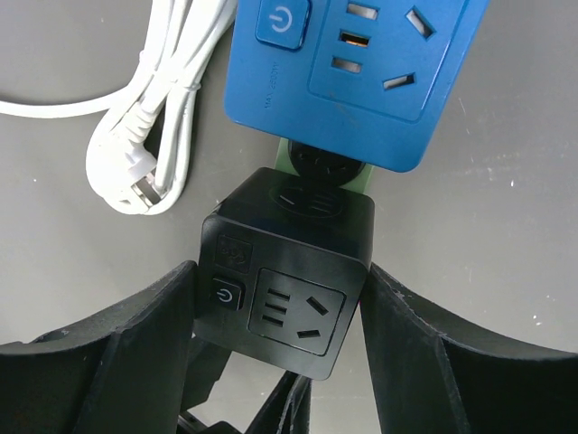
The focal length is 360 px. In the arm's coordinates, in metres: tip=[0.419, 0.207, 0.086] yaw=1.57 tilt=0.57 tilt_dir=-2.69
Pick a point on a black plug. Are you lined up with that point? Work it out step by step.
Black plug: at (285, 258)
Going straight down, the gripper lands at: (280, 268)
Gap right in the image ~ 0.009 m
Gap up in the image ~ 0.018 m
Image right, in the arm's axes = (cos(yaw), sin(yaw)) = (cos(1.57), sin(1.57)) = (0.001, 1.000)
Image up, in the arm's axes = (-sin(yaw), cos(yaw)) = (-1.000, 0.001)
Move = gap right * image right + gap up * image up = 0.009 * (0.001, 1.000) + 0.018 * (-1.000, 0.001) = (-0.018, 0.009) m
Target = tip + move = (0.419, 0.207) + (-0.018, 0.009) = (0.401, 0.216) m
Length of the move = sqrt((-0.018)**2 + 0.009**2) = 0.02012 m
Lined up (within 0.02 m)? 0.02012 >= 0.02, so no
